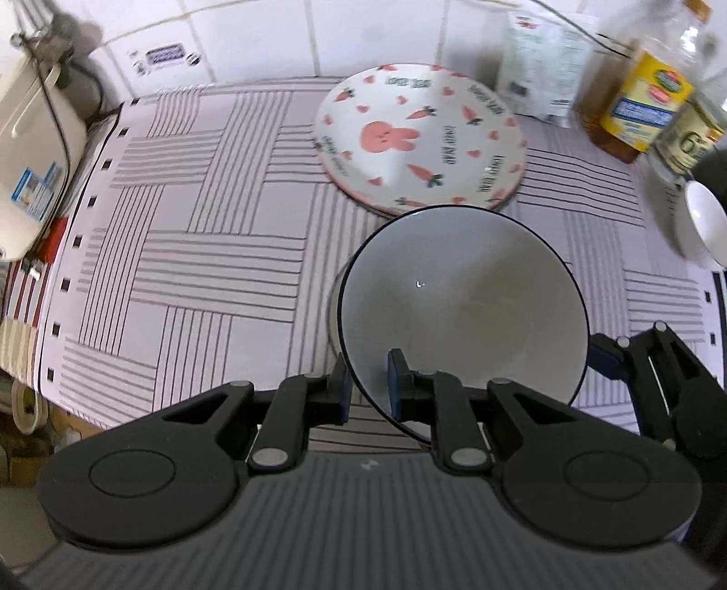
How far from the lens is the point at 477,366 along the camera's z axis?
0.170 meters

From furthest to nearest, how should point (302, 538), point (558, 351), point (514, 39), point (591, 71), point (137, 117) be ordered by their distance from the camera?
point (137, 117) > point (591, 71) > point (514, 39) > point (558, 351) > point (302, 538)

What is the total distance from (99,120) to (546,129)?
678 mm

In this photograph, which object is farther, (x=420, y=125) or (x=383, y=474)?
(x=420, y=125)

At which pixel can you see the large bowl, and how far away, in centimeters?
[464,309], 18.1 centimeters

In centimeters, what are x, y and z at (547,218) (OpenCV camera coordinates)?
(18.5, -6.6, 31.4)

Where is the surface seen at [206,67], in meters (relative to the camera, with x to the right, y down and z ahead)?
(-0.222, -0.294, 0.358)

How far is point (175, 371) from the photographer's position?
10.62 inches

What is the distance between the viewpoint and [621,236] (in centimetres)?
30.8

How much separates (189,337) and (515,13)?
0.465 meters

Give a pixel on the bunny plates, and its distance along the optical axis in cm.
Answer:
(420, 136), 31.7 cm

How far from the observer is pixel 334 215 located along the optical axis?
1.037ft

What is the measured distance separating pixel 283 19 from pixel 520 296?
38.7cm

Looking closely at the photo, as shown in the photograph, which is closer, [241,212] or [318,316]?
[318,316]

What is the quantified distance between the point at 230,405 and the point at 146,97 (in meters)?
0.533

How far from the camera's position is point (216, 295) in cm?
29.2

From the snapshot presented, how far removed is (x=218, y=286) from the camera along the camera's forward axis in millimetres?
295

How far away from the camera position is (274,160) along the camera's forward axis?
0.339 m

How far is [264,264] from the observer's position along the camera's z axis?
0.301m

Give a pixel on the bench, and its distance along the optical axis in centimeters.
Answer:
[191, 254], 30.7 centimeters
